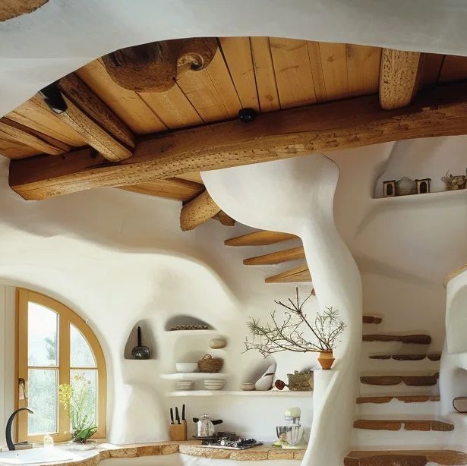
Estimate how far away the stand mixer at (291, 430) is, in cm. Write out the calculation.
Endpoints: (291, 407), (291, 448)
Actual span ≈ 35.7 cm
Span in the image = 448 - 407 = 41 px
Focal length ≈ 620 px
Depth = focal length * actual span / span in the image = 620 * 35.7 / 41 = 539.9 cm
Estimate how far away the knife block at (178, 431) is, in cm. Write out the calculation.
Endpoints: (182, 421), (182, 441)
Actual span ≈ 19.2 cm
Span in the image = 441 - 421 = 20 px
Depth = focal length * actual span / span in the image = 620 * 19.2 / 20 = 595.2 cm
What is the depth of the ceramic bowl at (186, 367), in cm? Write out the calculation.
Endpoints: (175, 367), (198, 367)
Actual span ≈ 22.0 cm
Span in the image = 198 - 175 = 23 px
Depth = focal length * actual span / span in the image = 620 * 22.0 / 23 = 593.0 cm
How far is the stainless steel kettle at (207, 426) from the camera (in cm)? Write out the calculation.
Endpoints: (193, 421), (223, 421)
Actual span ≈ 28.4 cm
Span in the image = 223 - 193 = 30 px
Depth = focal length * actual span / span in the image = 620 * 28.4 / 30 = 586.9 cm
